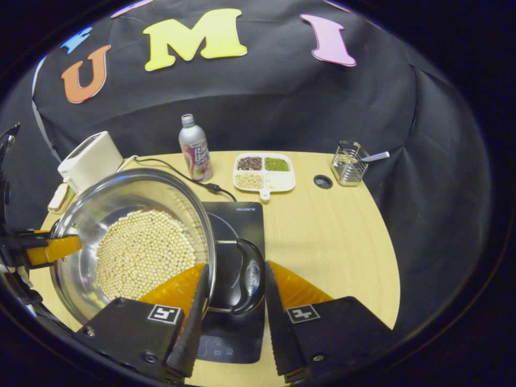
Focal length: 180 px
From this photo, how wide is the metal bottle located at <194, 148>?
6.3 centimetres.

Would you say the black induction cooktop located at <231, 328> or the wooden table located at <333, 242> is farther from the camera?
The wooden table.

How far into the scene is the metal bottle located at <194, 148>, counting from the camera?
38.0 centimetres.

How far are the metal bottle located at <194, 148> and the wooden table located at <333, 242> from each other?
37.9 centimetres.

